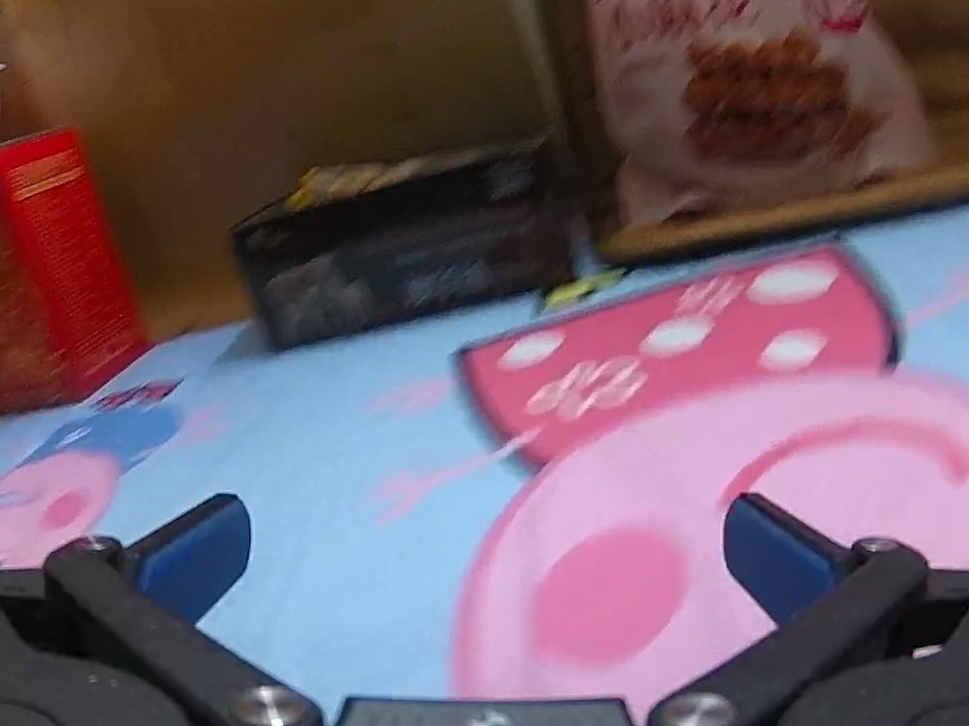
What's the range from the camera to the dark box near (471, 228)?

The z-distance from the camera to the dark box near (471, 228) is 408 mm.

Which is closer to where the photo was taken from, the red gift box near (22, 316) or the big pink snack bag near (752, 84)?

Weighing the red gift box near (22, 316) against the big pink snack bag near (752, 84) for camera distance, the nearer is the big pink snack bag.

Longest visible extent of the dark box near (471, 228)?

At full length, the dark box near (471, 228) measures close to 196 mm.

